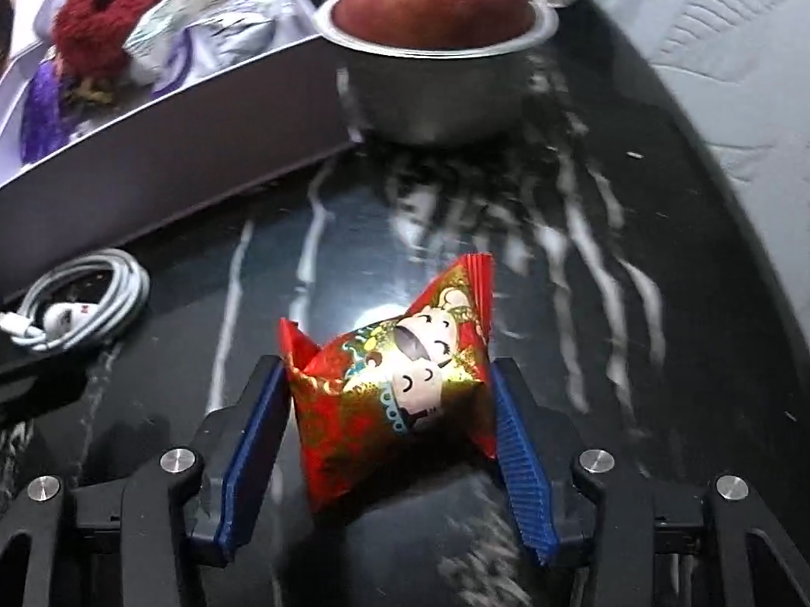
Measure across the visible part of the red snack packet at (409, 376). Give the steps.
Physical size ≈ 4.8 cm
Edge pixels: (295, 410), (486, 354)
Size in pixels = √((486 - 295)² + (410 - 354)²) = 199 px
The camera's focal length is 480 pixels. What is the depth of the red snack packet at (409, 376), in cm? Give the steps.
Distance from the camera = focal length × physical size / size in pixels = 480 × 4.8 / 199 = 11.6 cm
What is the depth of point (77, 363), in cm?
12.9
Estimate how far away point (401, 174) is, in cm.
20.0
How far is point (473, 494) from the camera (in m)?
0.118
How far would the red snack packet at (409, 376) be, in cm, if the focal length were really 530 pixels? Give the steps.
Distance from the camera = focal length × physical size / size in pixels = 530 × 4.8 / 199 = 12.8 cm
